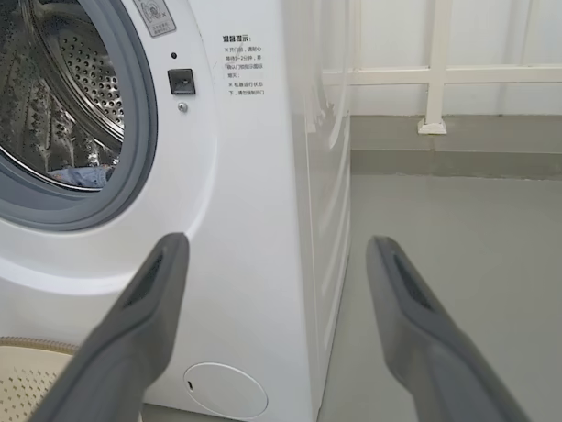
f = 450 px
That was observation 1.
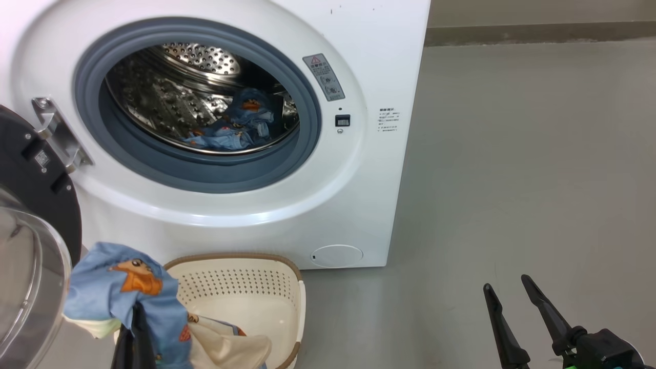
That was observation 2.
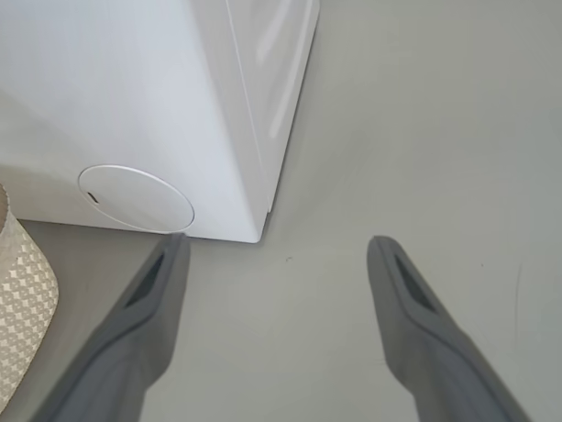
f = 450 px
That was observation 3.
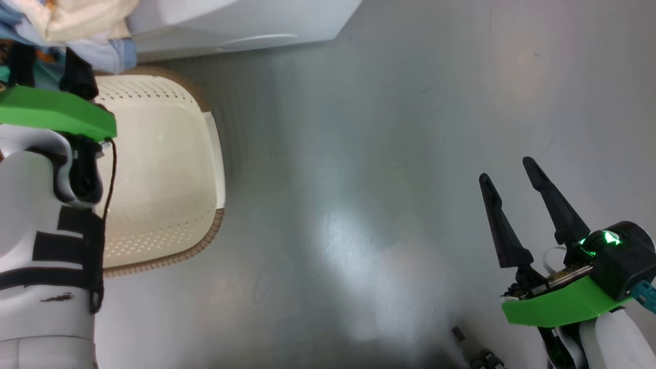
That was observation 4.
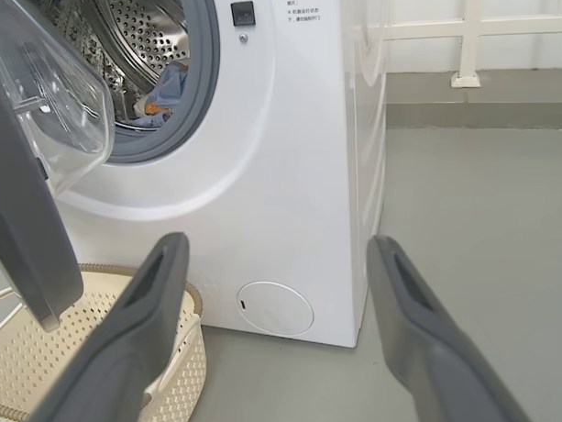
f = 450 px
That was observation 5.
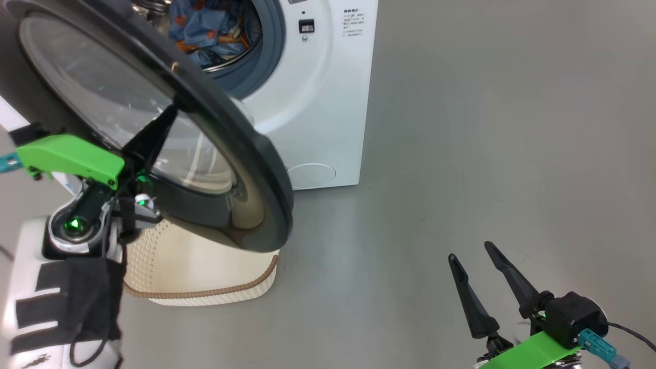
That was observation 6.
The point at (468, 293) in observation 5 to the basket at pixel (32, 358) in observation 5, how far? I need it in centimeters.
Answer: 62.7 cm
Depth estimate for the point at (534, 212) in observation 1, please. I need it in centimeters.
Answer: 92.6 cm
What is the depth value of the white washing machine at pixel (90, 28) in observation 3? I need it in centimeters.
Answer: 23.9 cm
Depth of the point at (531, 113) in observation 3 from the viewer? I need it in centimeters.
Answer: 48.8 cm
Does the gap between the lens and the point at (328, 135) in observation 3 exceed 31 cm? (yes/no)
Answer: yes
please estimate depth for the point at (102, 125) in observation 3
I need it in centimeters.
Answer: 30.8 cm
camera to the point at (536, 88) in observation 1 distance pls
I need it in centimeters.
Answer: 109.9 cm
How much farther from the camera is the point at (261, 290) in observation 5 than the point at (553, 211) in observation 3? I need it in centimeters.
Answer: 16.5 cm
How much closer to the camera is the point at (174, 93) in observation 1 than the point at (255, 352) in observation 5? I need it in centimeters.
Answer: 27.4 cm
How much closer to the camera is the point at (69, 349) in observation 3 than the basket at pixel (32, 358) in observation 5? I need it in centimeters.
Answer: 22.4 cm
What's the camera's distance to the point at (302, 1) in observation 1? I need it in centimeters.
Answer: 33.7 cm
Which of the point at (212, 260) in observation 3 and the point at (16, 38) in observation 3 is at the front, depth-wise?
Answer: the point at (16, 38) in observation 3
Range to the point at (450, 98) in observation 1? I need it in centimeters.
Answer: 115.2 cm
